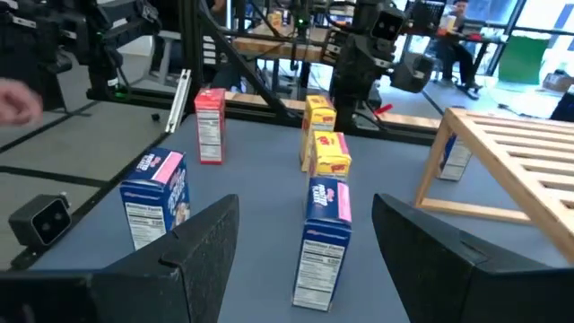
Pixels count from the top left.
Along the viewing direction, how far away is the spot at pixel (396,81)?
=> about 46.7cm
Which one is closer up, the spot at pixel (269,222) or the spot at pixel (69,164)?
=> the spot at pixel (269,222)
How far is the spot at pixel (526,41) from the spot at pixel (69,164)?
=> about 469.0cm
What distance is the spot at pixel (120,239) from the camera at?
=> about 36.6cm
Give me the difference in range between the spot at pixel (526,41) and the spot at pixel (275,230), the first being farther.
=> about 294.1cm
